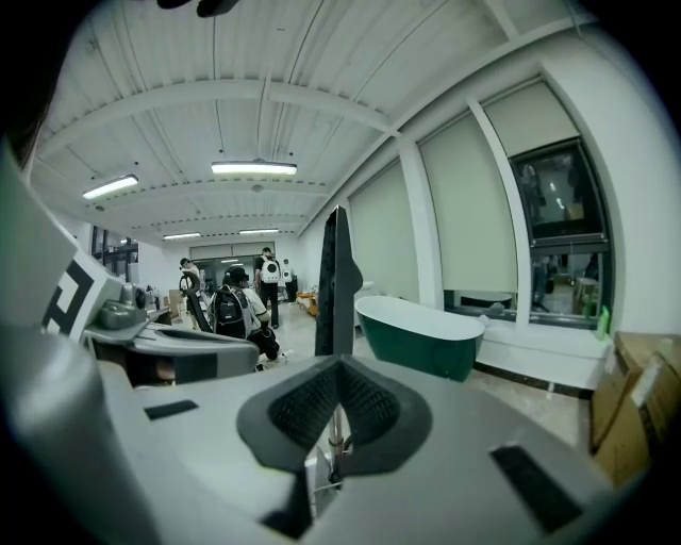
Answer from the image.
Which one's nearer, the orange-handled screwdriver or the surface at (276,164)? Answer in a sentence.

I don't see an orange-handled screwdriver.

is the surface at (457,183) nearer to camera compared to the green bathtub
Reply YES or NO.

NO

